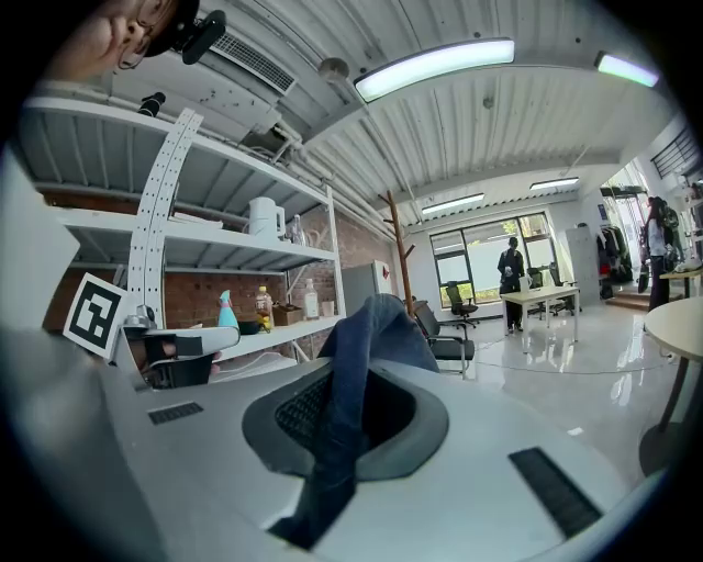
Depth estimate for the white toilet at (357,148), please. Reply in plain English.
I don't see the white toilet anywhere in the frame.
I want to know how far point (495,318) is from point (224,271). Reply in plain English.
I'd say 5.18m.
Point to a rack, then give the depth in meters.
(401,256), 0.86m
